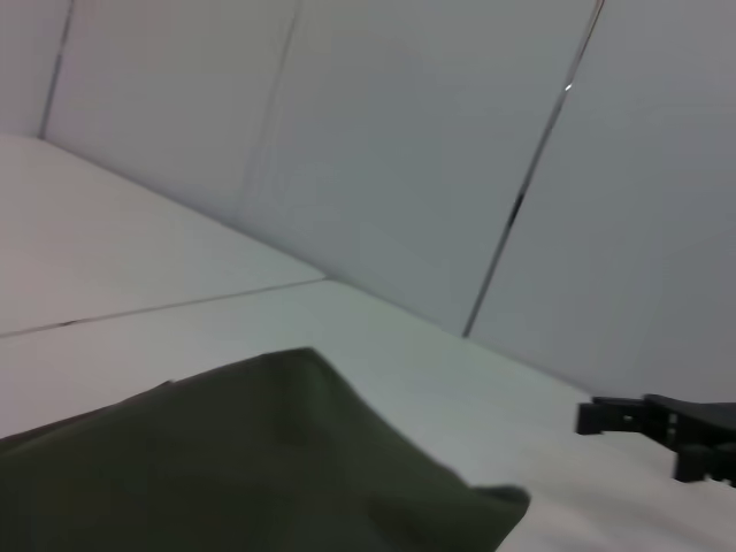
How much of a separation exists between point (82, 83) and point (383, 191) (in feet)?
1.651

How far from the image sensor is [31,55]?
1012 mm

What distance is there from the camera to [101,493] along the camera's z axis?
34.8cm

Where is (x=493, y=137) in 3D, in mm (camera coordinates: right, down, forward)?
(161, -172, 842)

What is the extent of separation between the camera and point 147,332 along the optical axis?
565 millimetres

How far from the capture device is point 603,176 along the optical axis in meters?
0.798

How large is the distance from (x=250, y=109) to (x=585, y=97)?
1.448 ft

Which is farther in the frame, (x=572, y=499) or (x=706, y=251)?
(x=706, y=251)

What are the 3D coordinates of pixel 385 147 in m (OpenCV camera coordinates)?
(0.033, -0.170, 0.897)

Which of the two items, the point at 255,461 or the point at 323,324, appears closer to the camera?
the point at 255,461

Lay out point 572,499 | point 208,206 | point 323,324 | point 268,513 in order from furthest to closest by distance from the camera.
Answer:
point 208,206
point 323,324
point 572,499
point 268,513

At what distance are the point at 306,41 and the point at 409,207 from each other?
0.260 m

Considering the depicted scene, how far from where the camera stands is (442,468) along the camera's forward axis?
1.607 ft

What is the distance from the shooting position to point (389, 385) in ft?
2.088

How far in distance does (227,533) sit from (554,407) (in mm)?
475

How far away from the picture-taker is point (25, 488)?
1.096 ft

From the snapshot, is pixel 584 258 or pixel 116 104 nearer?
pixel 584 258

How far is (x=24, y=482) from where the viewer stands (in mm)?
337

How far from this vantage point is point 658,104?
0.768 meters

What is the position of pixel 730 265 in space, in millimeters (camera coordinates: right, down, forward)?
(398, -16, 760)

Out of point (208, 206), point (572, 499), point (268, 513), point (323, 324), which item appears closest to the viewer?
point (268, 513)

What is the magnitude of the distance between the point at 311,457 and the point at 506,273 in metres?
0.482

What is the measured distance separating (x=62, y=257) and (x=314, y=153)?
0.386m
